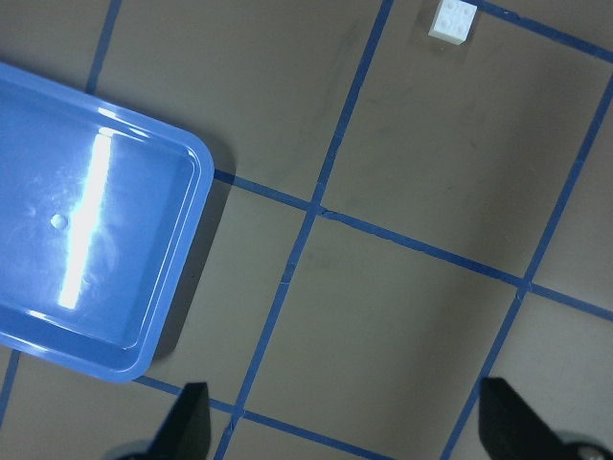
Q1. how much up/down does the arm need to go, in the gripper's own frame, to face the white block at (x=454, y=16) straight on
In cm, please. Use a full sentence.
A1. To line the gripper up with the white block at (x=454, y=16) in its own frame, it must move 22.4 cm up.

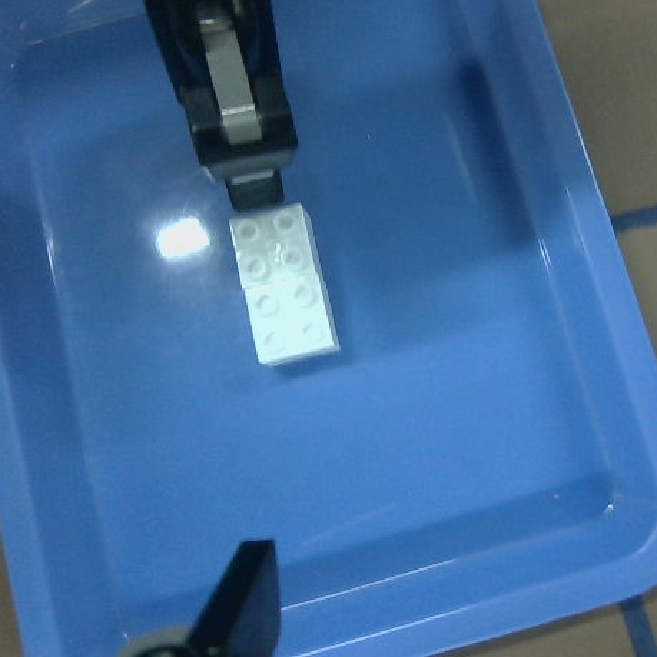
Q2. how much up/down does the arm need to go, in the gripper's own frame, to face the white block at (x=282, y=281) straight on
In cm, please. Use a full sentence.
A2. To line the gripper up with the white block at (x=282, y=281) in its own frame, it must move 5.8 cm up.

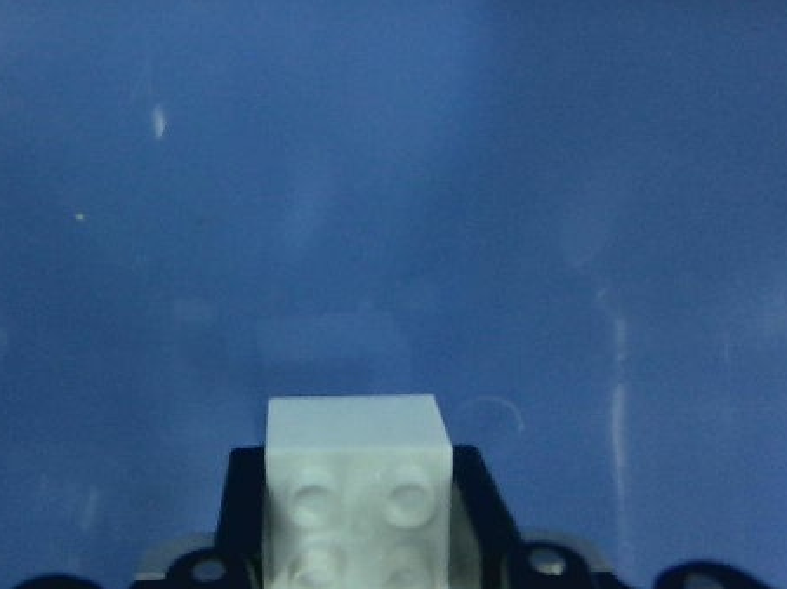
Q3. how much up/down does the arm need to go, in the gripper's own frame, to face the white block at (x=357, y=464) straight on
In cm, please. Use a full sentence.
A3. To line the gripper up with the white block at (x=357, y=464) in its own frame, it must move 1.6 cm up.

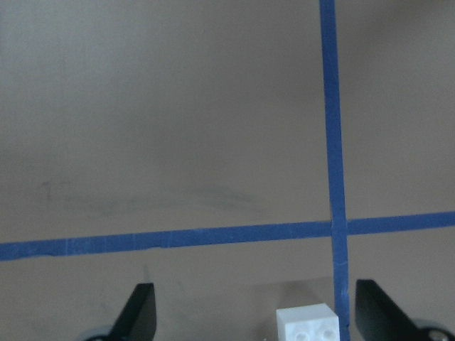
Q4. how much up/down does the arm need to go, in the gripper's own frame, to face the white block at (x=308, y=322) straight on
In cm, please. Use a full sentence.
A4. To line the gripper up with the white block at (x=308, y=322) in its own frame, it must move 3.0 cm down.

